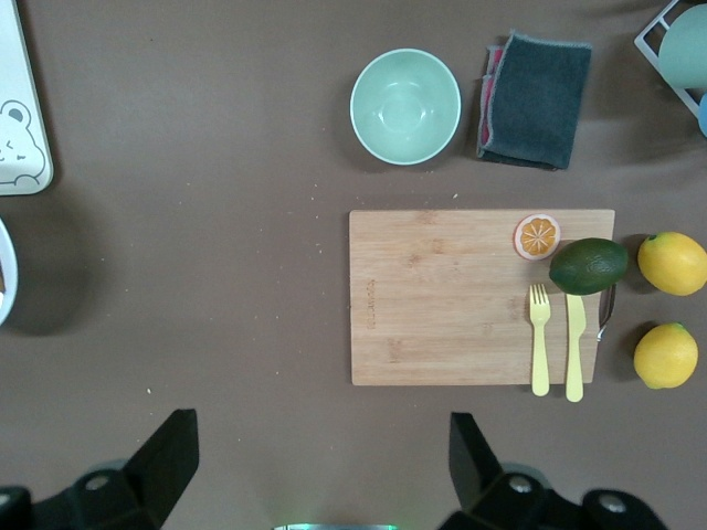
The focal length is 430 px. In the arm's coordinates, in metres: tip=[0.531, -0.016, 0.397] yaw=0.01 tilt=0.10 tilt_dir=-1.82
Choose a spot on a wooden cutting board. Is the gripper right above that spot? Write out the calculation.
Wooden cutting board: at (440, 281)
Where the gripper would land: (352, 249)
Gap right in the picture ≈ 0.112 m
Gap up in the picture ≈ -0.042 m
Picture right, in the arm's axes = (cos(yaw), sin(yaw)) = (cos(0.01), sin(0.01)) = (1.000, 0.010)
Picture up, in the arm's axes = (-sin(yaw), cos(yaw)) = (-0.010, 1.000)
Move = gap right × picture right + gap up × picture up = 0.112 × (1.000, 0.010) + (-0.042) × (-0.010, 1.000) = (0.112, -0.041) m
Target = tip + move = (0.531, -0.016) + (0.112, -0.041) = (0.643, -0.057) m
Length of the move = √(0.112² + (-0.041)²) = 0.119 m
Lined up (within 0.02 m)? 0.119 ≥ 0.02, so no
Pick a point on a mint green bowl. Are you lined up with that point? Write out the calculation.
Mint green bowl: at (405, 99)
Where the gripper would land: (352, 249)
Gap right in the picture ≈ 0.065 m
Gap up in the picture ≈ 0.177 m
Picture right, in the arm's axes = (cos(yaw), sin(yaw)) = (cos(0.01), sin(0.01)) = (1.000, 0.010)
Picture up, in the arm's axes = (-sin(yaw), cos(yaw)) = (-0.010, 1.000)
Move = gap right × picture right + gap up × picture up = 0.065 × (1.000, 0.010) + 0.177 × (-0.010, 1.000) = (0.063, 0.178) m
Target = tip + move = (0.531, -0.016) + (0.063, 0.178) = (0.594, 0.162) m
Length of the move = √(0.063² + 0.178²) = 0.189 m
Lined up (within 0.02 m)? 0.189 ≥ 0.02, so no
